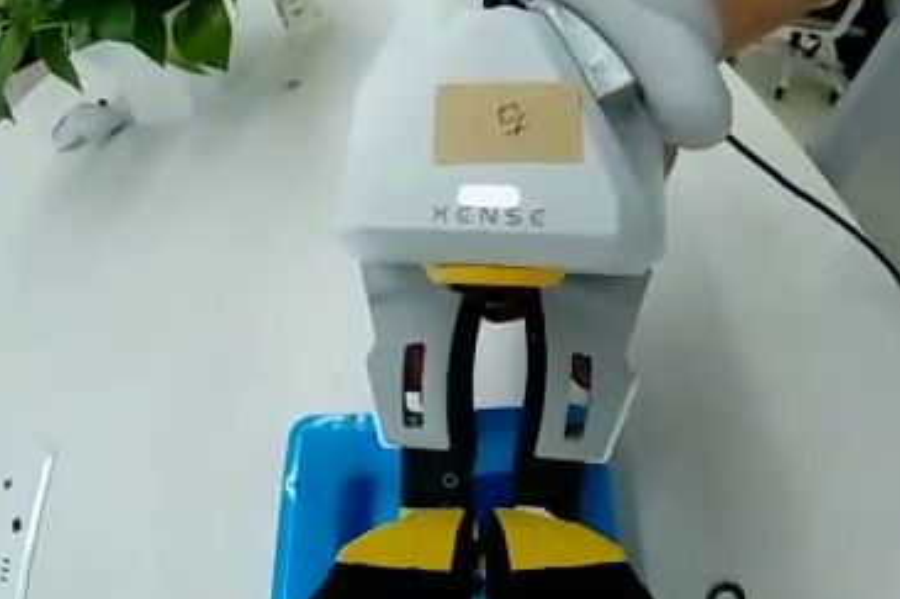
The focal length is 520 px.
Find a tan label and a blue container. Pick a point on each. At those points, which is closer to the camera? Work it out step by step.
Tan label: at (484, 124), depth ≈ 8.7 cm
Blue container: at (343, 476), depth ≈ 21.9 cm
Comparison: 8.7 < 21.9
Closer to the camera: tan label
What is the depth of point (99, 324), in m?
0.304
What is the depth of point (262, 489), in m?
0.228
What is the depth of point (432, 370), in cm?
15.9
